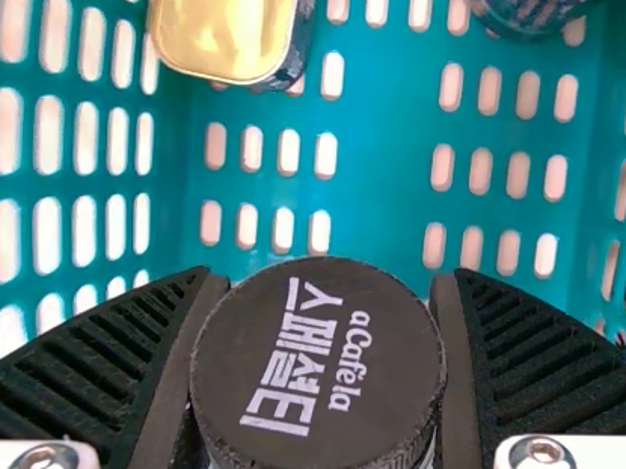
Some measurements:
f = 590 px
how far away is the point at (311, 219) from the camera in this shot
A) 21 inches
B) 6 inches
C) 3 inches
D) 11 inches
D
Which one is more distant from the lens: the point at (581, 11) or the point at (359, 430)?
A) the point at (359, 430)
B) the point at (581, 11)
B
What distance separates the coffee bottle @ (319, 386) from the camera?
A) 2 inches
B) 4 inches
B
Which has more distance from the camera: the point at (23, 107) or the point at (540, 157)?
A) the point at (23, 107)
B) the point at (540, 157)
B
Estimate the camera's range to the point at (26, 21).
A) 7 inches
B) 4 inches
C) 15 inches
A
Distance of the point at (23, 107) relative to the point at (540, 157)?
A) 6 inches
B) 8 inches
B
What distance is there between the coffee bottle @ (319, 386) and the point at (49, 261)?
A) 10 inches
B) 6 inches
B
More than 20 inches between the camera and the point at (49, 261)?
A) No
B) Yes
A
